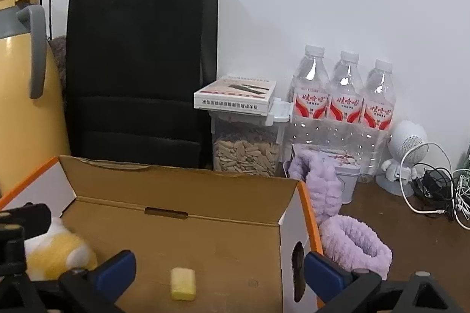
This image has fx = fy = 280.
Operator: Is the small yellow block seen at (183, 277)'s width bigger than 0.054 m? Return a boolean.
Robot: false
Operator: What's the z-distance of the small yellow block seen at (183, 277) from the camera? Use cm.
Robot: 25.8
